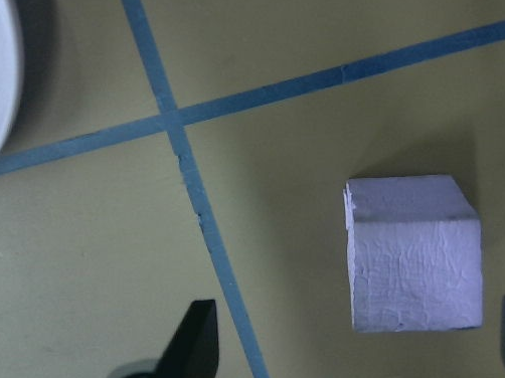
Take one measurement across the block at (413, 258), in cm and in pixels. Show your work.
True size ~ 8.0 cm
Endpoints: (410, 176), (417, 329)
Apparent size = sqrt((417 - 410)**2 + (329 - 176)**2) = 153 px
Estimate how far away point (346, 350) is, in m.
0.295
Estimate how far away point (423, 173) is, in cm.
26.4
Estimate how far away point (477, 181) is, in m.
0.265
